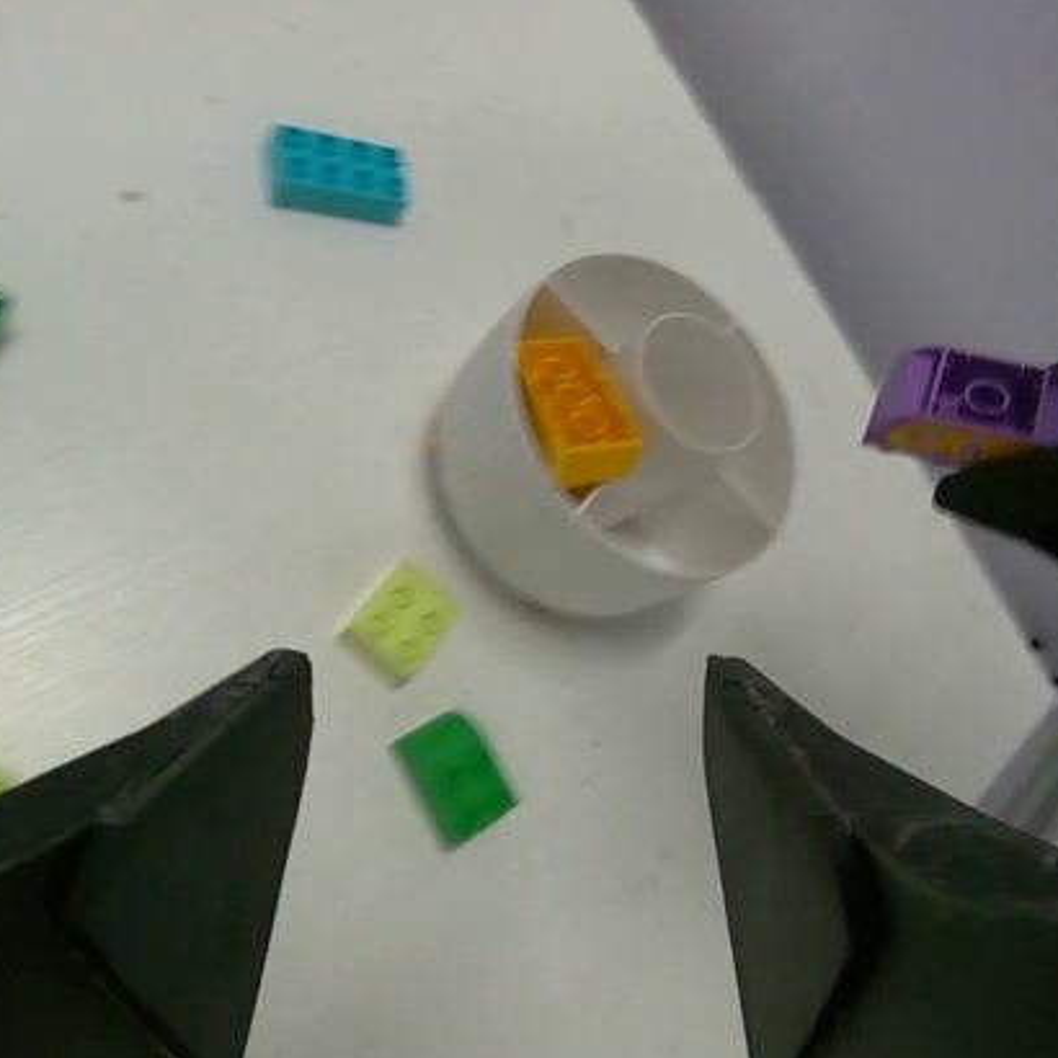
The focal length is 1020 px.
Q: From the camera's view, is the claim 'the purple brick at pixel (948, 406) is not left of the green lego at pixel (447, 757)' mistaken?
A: No.
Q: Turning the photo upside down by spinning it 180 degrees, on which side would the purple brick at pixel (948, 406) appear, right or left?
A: Left.
